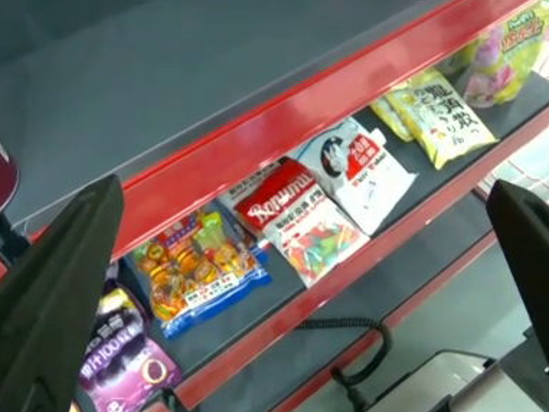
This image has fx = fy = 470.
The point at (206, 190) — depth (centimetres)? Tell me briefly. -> The point at (206, 190) sits about 30.7 centimetres away.
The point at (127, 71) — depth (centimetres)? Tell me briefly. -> The point at (127, 71) sits about 33.2 centimetres away.
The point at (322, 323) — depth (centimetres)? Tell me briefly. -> The point at (322, 323) sits about 106.3 centimetres away.
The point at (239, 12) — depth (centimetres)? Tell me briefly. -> The point at (239, 12) sits about 36.6 centimetres away.
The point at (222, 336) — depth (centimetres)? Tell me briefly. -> The point at (222, 336) sits about 64.7 centimetres away.
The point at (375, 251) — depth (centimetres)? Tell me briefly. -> The point at (375, 251) sits about 75.3 centimetres away.
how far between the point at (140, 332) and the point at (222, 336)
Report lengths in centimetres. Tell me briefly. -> The distance is about 11.1 centimetres.
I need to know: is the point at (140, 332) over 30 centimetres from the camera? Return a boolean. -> true
